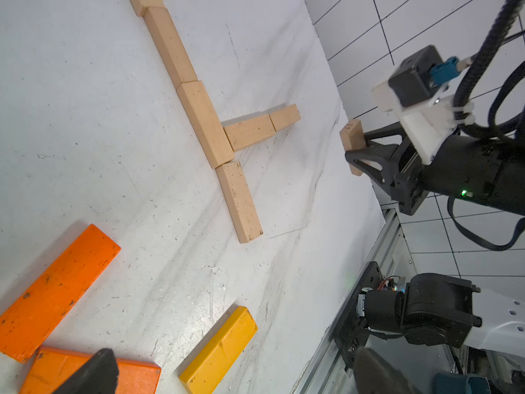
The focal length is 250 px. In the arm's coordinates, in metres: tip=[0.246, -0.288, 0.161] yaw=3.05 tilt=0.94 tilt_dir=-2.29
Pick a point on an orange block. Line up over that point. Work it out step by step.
Orange block: at (36, 312)
Where the gripper would land: (122, 319)
Error right in the picture: about -0.058 m
Error up in the picture: about 0.011 m
Picture right, in the arm's axes = (cos(yaw), sin(yaw)) = (cos(3.05), sin(3.05)) = (-0.996, 0.091)
Picture up, in the arm's axes = (-sin(yaw), cos(yaw)) = (-0.091, -0.996)
Move = error right * picture right + error up * picture up = -0.058 * (-0.996, 0.091) + 0.011 * (-0.091, -0.996) = (0.057, -0.016) m
New position = tip + move = (0.246, -0.288) + (0.057, -0.016) = (0.303, -0.304) m
Distance to move = sqrt(0.057^2 + (-0.016)^2) = 0.059 m
Lined up to begin with (within 0.02 m)? 0.059 >= 0.02, so no
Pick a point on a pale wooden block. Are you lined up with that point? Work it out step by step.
Pale wooden block: at (231, 175)
Where the gripper would land: (122, 319)
Error right in the picture: about 0.102 m
Error up in the picture: about 0.140 m
Picture right, in the arm's axes = (cos(yaw), sin(yaw)) = (cos(3.05), sin(3.05)) = (-0.996, 0.091)
Picture up, in the arm's axes = (-sin(yaw), cos(yaw)) = (-0.091, -0.996)
Move = error right * picture right + error up * picture up = 0.102 * (-0.996, 0.091) + 0.140 * (-0.091, -0.996) = (-0.114, -0.130) m
New position = tip + move = (0.246, -0.288) + (-0.114, -0.130) = (0.132, -0.418) m
Distance to move = sqrt((-0.114)^2 + (-0.130)^2) = 0.173 m
Lined up (within 0.02 m)? 0.173 >= 0.02, so no
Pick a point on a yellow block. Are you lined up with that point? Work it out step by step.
Yellow block: at (201, 376)
Where the gripper would land: (122, 319)
Error right in the picture: about 0.069 m
Error up in the picture: about -0.049 m
Picture right, in the arm's axes = (cos(yaw), sin(yaw)) = (cos(3.05), sin(3.05)) = (-0.996, 0.091)
Picture up, in the arm's axes = (-sin(yaw), cos(yaw)) = (-0.091, -0.996)
Move = error right * picture right + error up * picture up = 0.069 * (-0.996, 0.091) + (-0.049) * (-0.091, -0.996) = (-0.064, 0.055) m
New position = tip + move = (0.246, -0.288) + (-0.064, 0.055) = (0.182, -0.233) m
Distance to move = sqrt((-0.064)^2 + 0.055^2) = 0.084 m
Lined up (within 0.02 m)? 0.084 >= 0.02, so no
